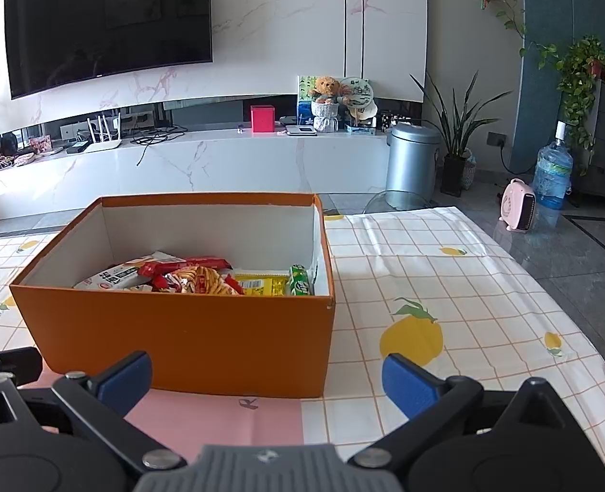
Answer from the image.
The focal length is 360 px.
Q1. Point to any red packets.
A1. (197,278)

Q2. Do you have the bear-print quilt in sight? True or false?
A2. False.

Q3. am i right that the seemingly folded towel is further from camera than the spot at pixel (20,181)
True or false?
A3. Seemingly folded towel not found.

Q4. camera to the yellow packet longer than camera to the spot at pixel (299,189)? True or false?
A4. False.

